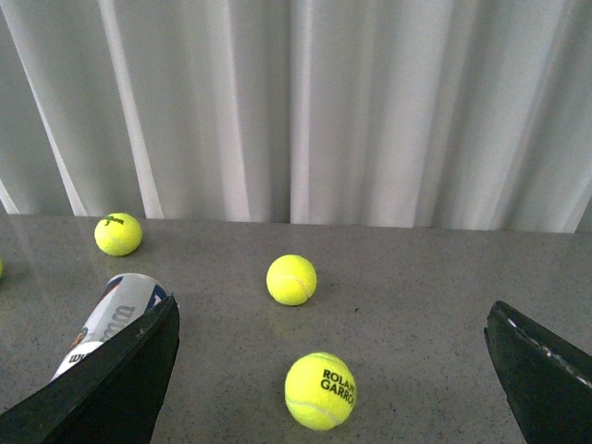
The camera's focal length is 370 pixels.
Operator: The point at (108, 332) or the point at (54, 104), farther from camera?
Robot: point at (54, 104)
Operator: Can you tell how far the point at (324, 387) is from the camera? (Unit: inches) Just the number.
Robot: 12.8
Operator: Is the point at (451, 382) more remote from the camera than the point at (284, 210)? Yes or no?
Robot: No.
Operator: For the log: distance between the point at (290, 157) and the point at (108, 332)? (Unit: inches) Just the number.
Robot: 16.3
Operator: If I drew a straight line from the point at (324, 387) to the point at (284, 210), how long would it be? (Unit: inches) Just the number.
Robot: 17.2
